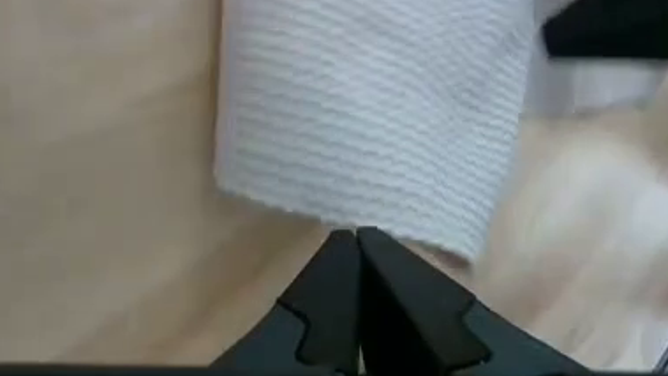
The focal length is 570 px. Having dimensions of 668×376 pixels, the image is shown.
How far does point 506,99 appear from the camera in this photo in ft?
0.69

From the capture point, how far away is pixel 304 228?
169 millimetres

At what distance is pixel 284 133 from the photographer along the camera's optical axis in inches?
5.84

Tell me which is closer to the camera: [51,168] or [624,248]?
[51,168]

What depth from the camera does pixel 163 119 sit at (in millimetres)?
132

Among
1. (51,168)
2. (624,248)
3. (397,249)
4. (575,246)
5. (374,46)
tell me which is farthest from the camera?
(624,248)

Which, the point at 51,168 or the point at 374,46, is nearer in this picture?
the point at 51,168

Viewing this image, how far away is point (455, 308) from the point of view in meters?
0.07

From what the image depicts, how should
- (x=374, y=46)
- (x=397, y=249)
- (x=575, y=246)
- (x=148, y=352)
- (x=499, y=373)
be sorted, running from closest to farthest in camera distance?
(x=499, y=373), (x=397, y=249), (x=148, y=352), (x=374, y=46), (x=575, y=246)

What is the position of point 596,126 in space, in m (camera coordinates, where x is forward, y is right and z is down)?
(0.288, 0.129, -0.031)

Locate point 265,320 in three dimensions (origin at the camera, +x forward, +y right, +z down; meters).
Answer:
(0.069, -0.008, 0.016)

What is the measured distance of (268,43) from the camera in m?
0.14

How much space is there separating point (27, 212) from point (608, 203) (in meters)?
0.29

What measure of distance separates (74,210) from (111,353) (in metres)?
0.04

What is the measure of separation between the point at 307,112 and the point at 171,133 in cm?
3.6

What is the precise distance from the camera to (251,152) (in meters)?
0.15

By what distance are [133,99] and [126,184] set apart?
0.064ft

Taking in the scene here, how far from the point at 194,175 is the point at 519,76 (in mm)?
134

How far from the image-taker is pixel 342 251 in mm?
93

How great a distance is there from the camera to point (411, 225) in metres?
0.18

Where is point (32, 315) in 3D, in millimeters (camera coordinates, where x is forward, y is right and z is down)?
(120, -65, 27)

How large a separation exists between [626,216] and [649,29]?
0.19 m

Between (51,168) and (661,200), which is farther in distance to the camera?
(661,200)
